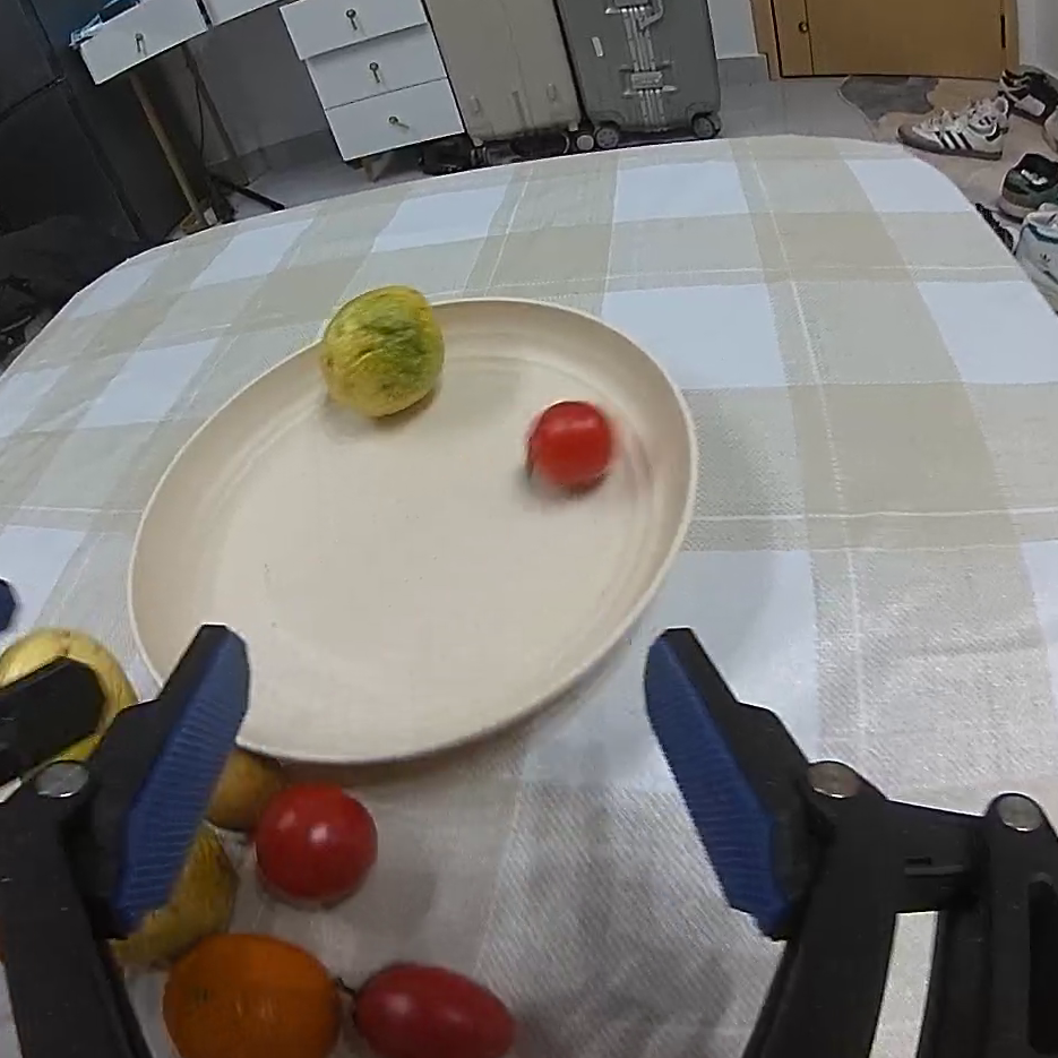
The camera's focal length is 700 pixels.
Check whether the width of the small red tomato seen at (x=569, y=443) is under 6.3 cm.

Yes

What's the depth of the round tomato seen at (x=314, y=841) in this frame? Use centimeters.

14.4

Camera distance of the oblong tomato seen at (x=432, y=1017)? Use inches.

4.3

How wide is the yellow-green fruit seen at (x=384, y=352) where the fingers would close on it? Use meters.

0.048

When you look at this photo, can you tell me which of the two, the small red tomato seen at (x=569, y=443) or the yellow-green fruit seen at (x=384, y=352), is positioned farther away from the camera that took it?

yellow-green fruit

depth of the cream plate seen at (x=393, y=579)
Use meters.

0.225

